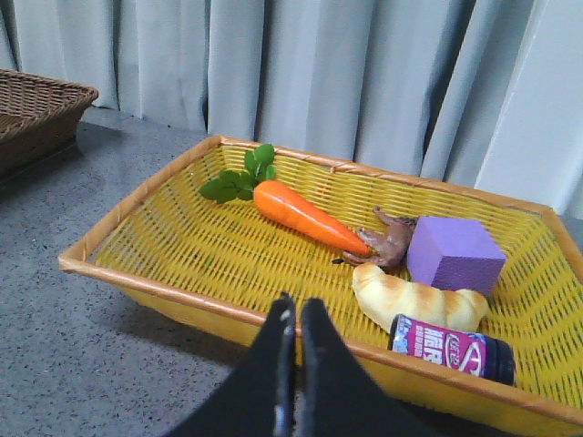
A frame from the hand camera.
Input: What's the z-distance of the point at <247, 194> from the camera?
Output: 505 mm
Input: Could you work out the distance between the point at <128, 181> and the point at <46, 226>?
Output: 123 mm
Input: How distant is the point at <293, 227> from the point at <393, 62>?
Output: 298 mm
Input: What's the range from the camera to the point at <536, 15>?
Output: 559 mm
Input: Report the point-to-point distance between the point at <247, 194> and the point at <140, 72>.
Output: 323 mm
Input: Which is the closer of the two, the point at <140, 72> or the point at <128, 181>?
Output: the point at <128, 181>
